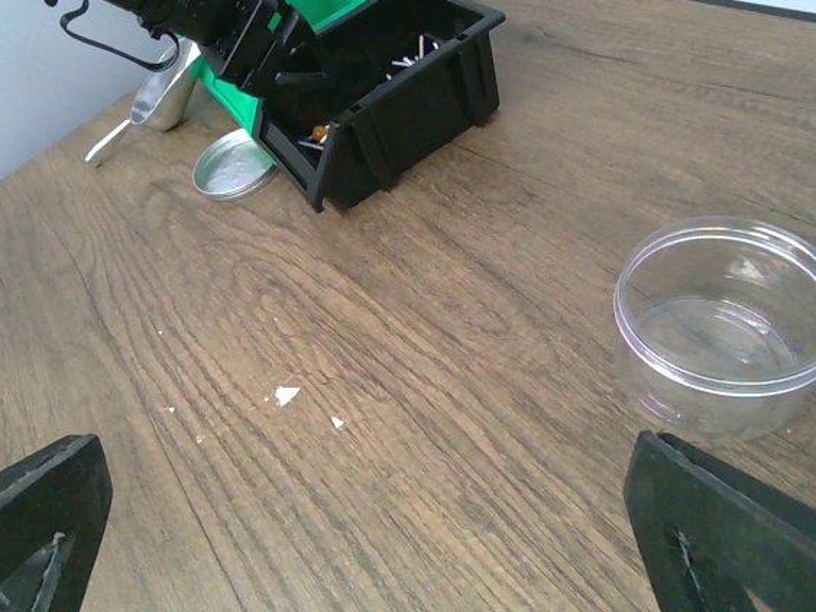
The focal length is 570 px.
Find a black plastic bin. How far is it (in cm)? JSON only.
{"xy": [387, 123], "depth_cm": 38.8}
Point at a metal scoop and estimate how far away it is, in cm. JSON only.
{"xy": [162, 99], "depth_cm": 55.8}
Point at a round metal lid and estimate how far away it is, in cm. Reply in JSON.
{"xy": [233, 170], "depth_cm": 50.4}
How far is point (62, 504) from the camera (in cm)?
8.0
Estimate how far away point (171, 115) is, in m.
0.570
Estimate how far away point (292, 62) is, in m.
0.426
